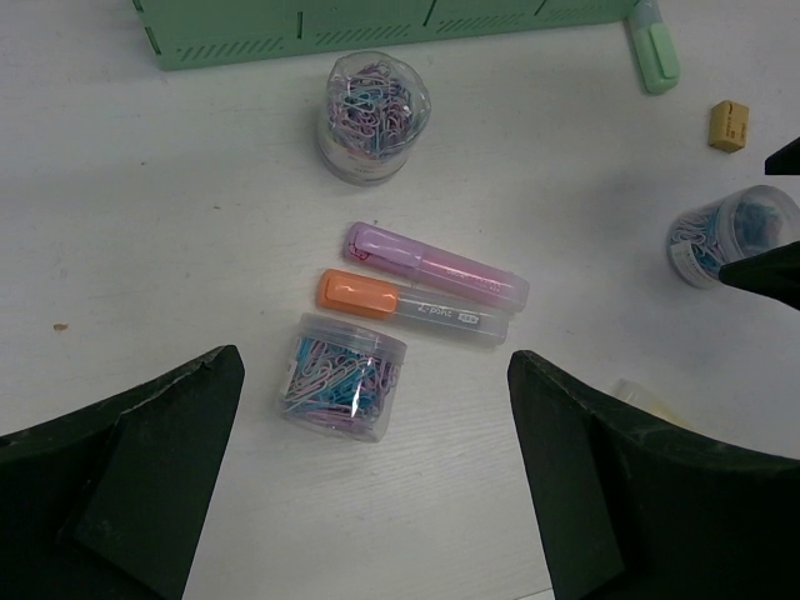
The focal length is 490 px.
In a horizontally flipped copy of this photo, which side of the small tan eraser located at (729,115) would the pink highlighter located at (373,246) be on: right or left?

right

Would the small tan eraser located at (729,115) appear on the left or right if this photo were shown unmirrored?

right

